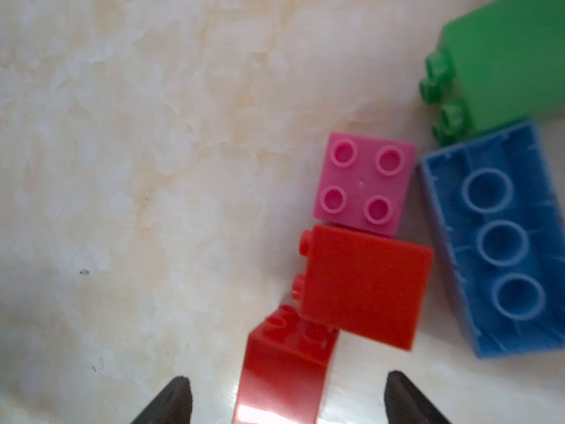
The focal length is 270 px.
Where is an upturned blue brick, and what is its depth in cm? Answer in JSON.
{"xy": [508, 240], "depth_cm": 8.7}
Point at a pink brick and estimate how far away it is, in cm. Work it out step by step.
Location: (365, 183)
Opposite edges: (321, 173), (407, 192)
Span in pixels = √((407 − 321)² + (192 − 173)²) = 88 px
Actual span ≈ 3.1 cm
Distance from the camera = focal length × actual span ÷ span in pixels = 270 × 3.1 ÷ 88 = 9.5 cm
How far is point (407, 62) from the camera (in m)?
0.111
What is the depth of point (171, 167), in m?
0.152
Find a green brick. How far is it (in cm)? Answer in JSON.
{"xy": [534, 62], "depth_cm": 7.4}
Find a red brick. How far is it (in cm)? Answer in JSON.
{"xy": [283, 393], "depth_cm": 10.3}
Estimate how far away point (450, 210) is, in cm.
9.2
